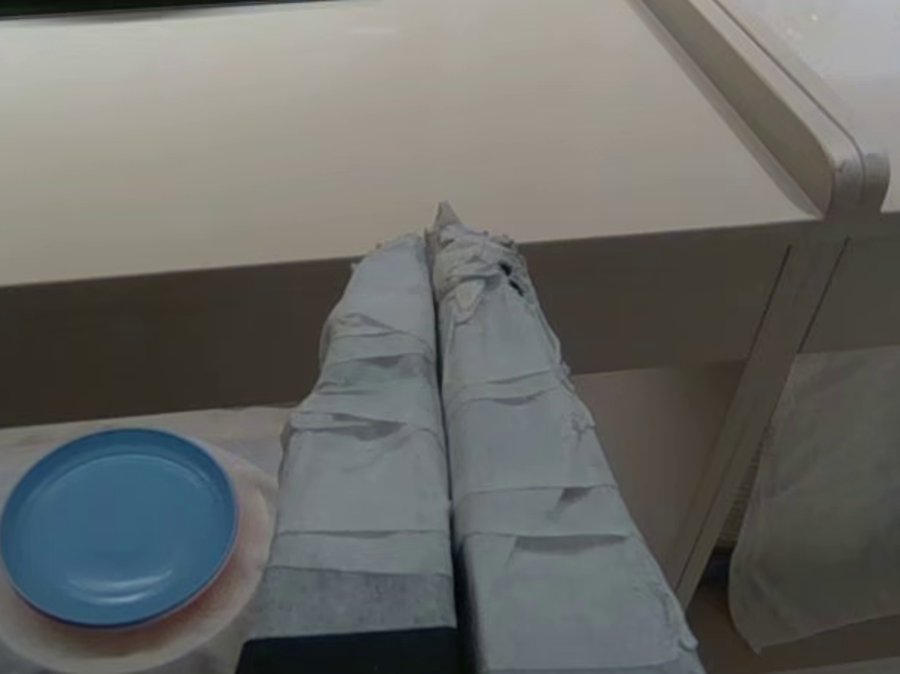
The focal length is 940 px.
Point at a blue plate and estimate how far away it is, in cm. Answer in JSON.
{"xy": [117, 536], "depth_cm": 77.1}
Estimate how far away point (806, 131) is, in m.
0.441
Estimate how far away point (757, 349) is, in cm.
49.1
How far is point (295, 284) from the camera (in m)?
0.414
